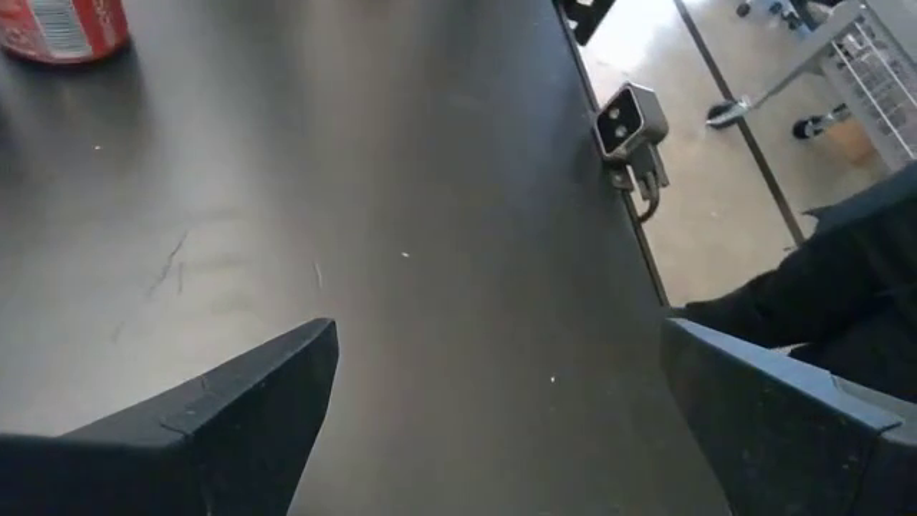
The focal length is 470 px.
(1) what's the forward distance to the red can from the fingertips along the tool axis
(Unit: mm) Leave out the unit.
Solution: 166
(2) Q: lateral offset of the red can from the end effector's fingertips. (Unit: mm)
Solution: left 218
